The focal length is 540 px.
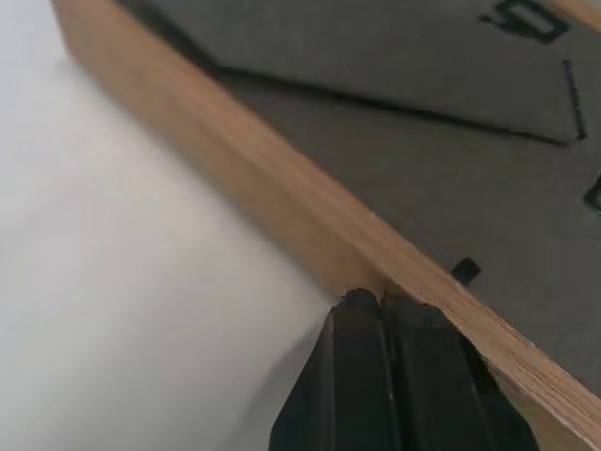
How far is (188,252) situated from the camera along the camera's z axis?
0.121 metres

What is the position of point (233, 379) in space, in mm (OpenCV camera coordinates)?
(-13, 31, 107)

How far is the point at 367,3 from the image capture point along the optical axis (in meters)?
0.127

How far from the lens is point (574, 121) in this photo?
11.8 centimetres

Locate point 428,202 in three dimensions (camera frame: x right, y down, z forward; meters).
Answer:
(0.025, -0.005, 0.105)

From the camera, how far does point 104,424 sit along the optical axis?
0.331 feet

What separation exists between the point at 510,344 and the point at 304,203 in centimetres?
4.5

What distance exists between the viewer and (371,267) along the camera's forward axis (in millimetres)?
96

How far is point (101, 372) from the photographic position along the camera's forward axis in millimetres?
106

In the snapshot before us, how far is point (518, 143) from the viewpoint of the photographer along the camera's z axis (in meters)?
0.113

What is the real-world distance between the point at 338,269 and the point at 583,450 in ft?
0.171

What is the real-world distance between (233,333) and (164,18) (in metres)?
0.068

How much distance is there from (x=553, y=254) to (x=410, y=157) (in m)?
0.036

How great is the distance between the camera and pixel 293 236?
108 millimetres

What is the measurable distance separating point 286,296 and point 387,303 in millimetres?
33

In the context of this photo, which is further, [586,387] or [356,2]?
[356,2]

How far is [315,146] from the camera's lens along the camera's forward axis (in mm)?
112

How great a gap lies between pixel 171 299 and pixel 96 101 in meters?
0.059

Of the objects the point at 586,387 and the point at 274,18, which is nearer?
the point at 586,387

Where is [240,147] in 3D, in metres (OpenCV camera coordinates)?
(-0.012, -0.015, 0.109)
